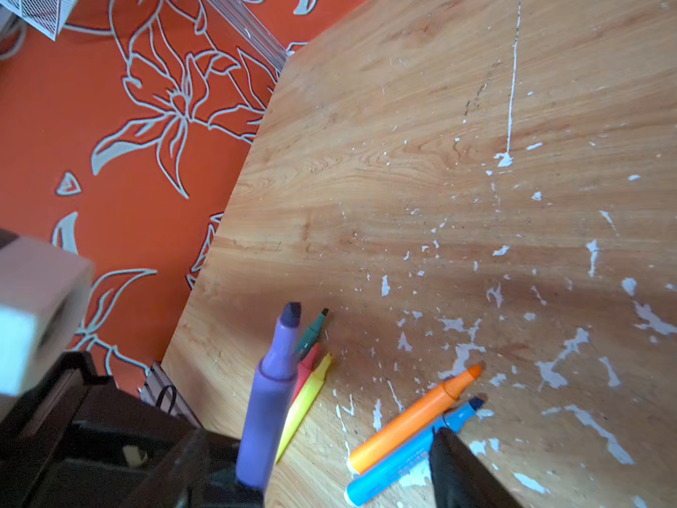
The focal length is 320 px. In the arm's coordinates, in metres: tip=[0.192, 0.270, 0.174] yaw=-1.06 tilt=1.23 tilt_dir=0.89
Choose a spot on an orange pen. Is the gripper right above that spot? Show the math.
Orange pen: pixel (438, 401)
Where the gripper would land: (510, 466)
Offset right in the image ≈ -0.030 m
Offset up in the image ≈ 0.037 m
Image right, in the arm's axes = (cos(yaw), sin(yaw)) = (cos(-1.06), sin(-1.06)) = (0.489, -0.872)
Image up, in the arm's axes = (-sin(yaw), cos(yaw)) = (0.872, 0.489)
Move = offset right · image right + offset up · image up = -0.030 · (0.489, -0.872) + 0.037 · (0.872, 0.489) = (0.018, 0.044) m
Goal = tip + move = (0.192, 0.270) + (0.018, 0.044) = (0.210, 0.314) m
Distance to move = √(0.018² + 0.044²) = 0.048 m
Lined up (within 0.02 m)? 0.048 ≥ 0.02, so no
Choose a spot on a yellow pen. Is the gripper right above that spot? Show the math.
Yellow pen: pixel (313, 385)
Where the gripper would land: (510, 466)
Offset right in the image ≈ -0.152 m
Offset up in the image ≈ 0.070 m
Image right, in the arm's axes = (cos(yaw), sin(yaw)) = (cos(-1.06), sin(-1.06)) = (0.489, -0.872)
Image up, in the arm's axes = (-sin(yaw), cos(yaw)) = (0.872, 0.489)
Move = offset right · image right + offset up · image up = -0.152 · (0.489, -0.872) + 0.070 · (0.872, 0.489) = (-0.013, 0.167) m
Goal = tip + move = (0.192, 0.270) + (-0.013, 0.167) = (0.179, 0.437) m
Distance to move = √((-0.013)² + 0.167²) = 0.168 m
Lined up (within 0.02 m)? 0.168 ≥ 0.02, so no
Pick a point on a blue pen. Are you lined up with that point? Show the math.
Blue pen: pixel (412, 452)
Where the gripper would land: (510, 466)
Offset right in the image ≈ -0.054 m
Offset up in the image ≈ 0.010 m
Image right, in the arm's axes = (cos(yaw), sin(yaw)) = (cos(-1.06), sin(-1.06)) = (0.489, -0.872)
Image up, in the arm's axes = (-sin(yaw), cos(yaw)) = (0.872, 0.489)
Move = offset right · image right + offset up · image up = -0.054 · (0.489, -0.872) + 0.010 · (0.872, 0.489) = (-0.018, 0.052) m
Goal = tip + move = (0.192, 0.270) + (-0.018, 0.052) = (0.174, 0.322) m
Distance to move = √((-0.018)² + 0.052²) = 0.055 m
Lined up (within 0.02 m)? 0.055 ≥ 0.02, so no
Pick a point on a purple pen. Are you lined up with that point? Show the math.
Purple pen: pixel (275, 374)
Where the gripper would land: (510, 466)
Offset right in the image ≈ -0.009 m
Offset up in the image ≈ 0.020 m
Image right, in the arm's axes = (cos(yaw), sin(yaw)) = (cos(-1.06), sin(-1.06)) = (0.489, -0.872)
Image up, in the arm's axes = (-sin(yaw), cos(yaw)) = (0.872, 0.489)
Move = offset right · image right + offset up · image up = -0.009 · (0.489, -0.872) + 0.020 · (0.872, 0.489) = (0.013, 0.018) m
Goal = tip + move = (0.192, 0.270) + (0.013, 0.018) = (0.205, 0.288) m
Distance to move = √(0.013² + 0.018²) = 0.022 m
Lined up (within 0.02 m)? 0.022 ≥ 0.02, so no
